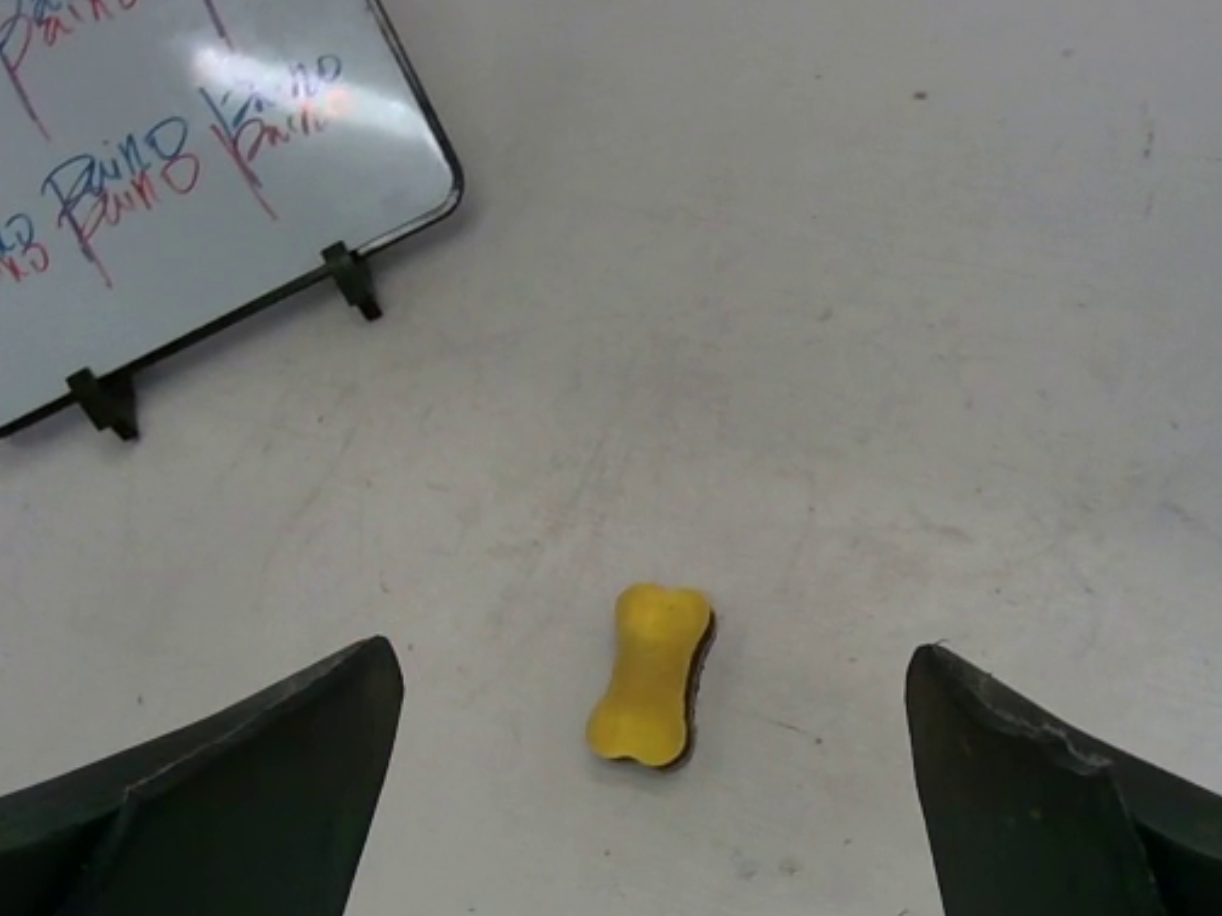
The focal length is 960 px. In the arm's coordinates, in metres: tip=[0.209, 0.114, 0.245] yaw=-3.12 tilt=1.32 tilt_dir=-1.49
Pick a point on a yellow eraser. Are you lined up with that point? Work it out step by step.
Yellow eraser: at (645, 715)
Spot straight below the gripper: (810, 852)
Offset right in the picture ~ -0.060 m
Offset up in the picture ~ 0.050 m
Picture right, in the arm's axes = (cos(yaw), sin(yaw)) = (cos(-3.12), sin(-3.12)) = (-1.000, -0.022)
Picture up, in the arm's axes = (-sin(yaw), cos(yaw)) = (0.022, -1.000)
Move = offset right * picture right + offset up * picture up = -0.060 * (-1.000, -0.022) + 0.050 * (0.022, -1.000) = (0.061, -0.049) m
Goal = tip + move = (0.209, 0.114) + (0.061, -0.049) = (0.270, 0.065) m
Distance to move = sqrt(0.061**2 + (-0.049)**2) = 0.078 m
Lined up (within 0.02 m)? 0.078 >= 0.02, so no
